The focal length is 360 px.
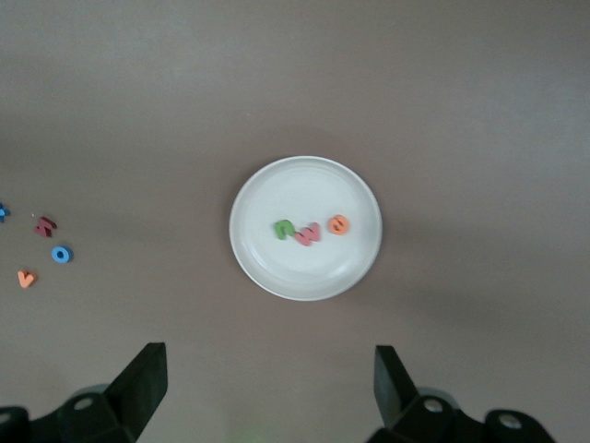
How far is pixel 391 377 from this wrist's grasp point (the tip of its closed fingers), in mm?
61

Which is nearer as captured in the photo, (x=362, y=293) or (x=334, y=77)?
(x=334, y=77)

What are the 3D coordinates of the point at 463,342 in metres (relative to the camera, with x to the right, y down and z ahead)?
(0.249, 0.180, 0.531)

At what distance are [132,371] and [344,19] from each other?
43.8 cm

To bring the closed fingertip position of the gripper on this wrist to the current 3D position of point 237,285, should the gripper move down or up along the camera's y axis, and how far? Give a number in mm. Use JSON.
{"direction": "down", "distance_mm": 32}

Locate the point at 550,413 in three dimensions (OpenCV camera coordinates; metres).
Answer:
(0.398, 0.300, 0.556)

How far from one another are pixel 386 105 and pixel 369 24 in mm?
97

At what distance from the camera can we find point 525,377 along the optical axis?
54.1 centimetres

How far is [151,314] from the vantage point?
0.542 m

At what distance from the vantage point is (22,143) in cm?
48.1

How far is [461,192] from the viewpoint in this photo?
474 millimetres

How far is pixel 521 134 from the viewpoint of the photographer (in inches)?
17.78

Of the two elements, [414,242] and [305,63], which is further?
[414,242]

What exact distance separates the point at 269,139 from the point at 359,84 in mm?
132

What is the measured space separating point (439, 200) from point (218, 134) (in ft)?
1.004

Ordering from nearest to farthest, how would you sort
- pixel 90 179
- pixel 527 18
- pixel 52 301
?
pixel 527 18, pixel 90 179, pixel 52 301

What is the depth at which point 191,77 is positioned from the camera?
0.450m

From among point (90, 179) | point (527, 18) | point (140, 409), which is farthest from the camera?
point (90, 179)

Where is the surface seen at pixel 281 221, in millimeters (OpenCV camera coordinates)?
(-21, -3, 486)

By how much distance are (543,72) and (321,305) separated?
41.5 cm

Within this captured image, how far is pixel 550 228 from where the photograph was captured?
1.580 ft

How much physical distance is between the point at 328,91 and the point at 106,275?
412mm

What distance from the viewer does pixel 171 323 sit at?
545mm

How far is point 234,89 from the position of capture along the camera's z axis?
1.481 feet

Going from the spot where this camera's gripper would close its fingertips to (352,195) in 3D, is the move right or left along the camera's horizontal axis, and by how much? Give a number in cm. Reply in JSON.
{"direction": "right", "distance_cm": 8.3}

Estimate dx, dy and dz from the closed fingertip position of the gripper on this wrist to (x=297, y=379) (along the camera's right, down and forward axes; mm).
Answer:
(11, 187, 397)

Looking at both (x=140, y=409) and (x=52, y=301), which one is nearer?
(x=140, y=409)
